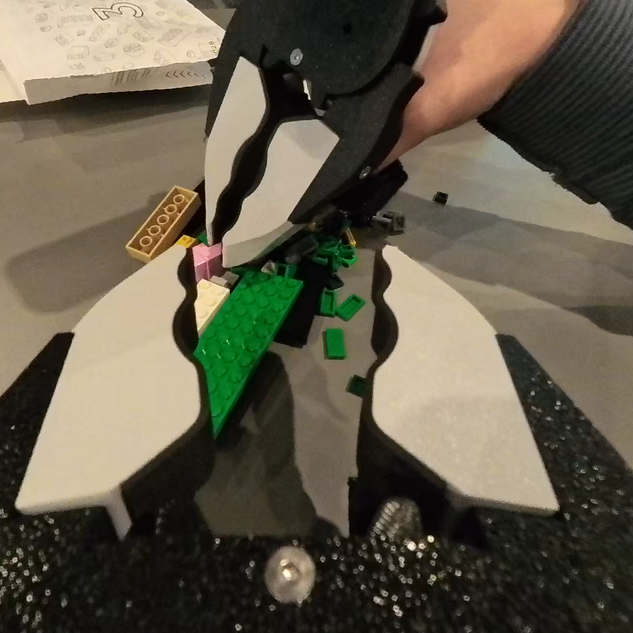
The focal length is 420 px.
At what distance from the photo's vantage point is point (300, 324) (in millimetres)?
199

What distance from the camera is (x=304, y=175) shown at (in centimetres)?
16.5

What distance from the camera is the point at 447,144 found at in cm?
33.9

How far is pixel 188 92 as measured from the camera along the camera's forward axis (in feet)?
1.167

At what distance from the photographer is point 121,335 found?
88mm

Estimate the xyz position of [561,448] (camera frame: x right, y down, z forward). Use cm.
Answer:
(3.9, 2.0, 7.4)

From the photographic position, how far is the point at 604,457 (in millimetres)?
74

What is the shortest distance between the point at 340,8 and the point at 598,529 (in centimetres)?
15.7

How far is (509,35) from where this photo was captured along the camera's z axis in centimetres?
16.6

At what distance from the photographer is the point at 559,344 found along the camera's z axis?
0.732 feet

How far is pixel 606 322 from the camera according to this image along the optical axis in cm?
23.6

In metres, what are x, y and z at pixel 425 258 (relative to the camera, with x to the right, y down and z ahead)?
(0.063, -0.037, 0.253)

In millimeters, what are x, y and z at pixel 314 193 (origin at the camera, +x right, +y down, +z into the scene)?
(-1, -50, 165)
